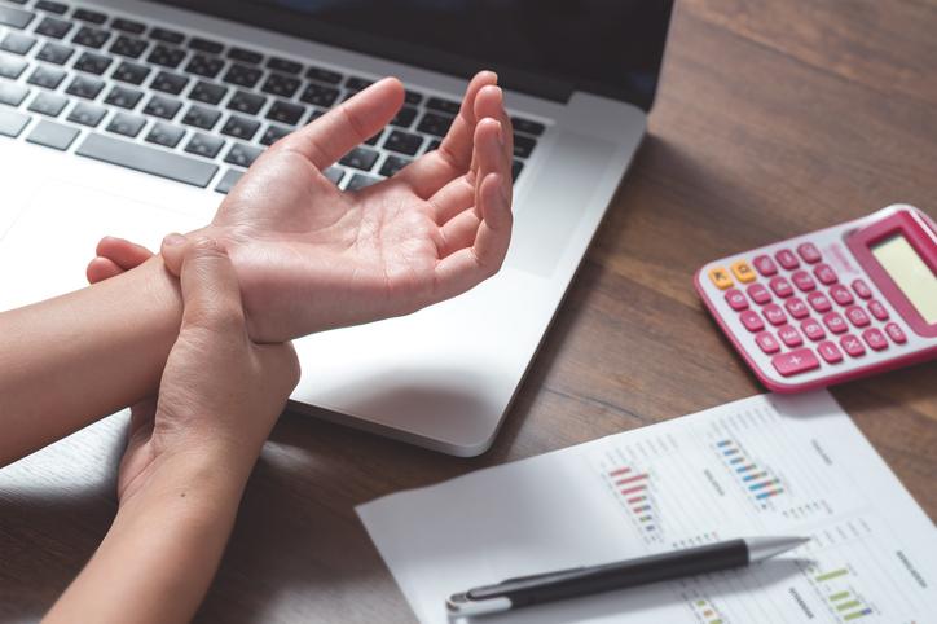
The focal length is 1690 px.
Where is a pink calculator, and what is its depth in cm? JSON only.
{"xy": [832, 300], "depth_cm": 86.5}
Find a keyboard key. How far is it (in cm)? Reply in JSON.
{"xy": [148, 159], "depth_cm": 91.7}
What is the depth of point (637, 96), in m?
0.958
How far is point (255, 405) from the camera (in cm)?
78.7
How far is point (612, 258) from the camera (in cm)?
91.2
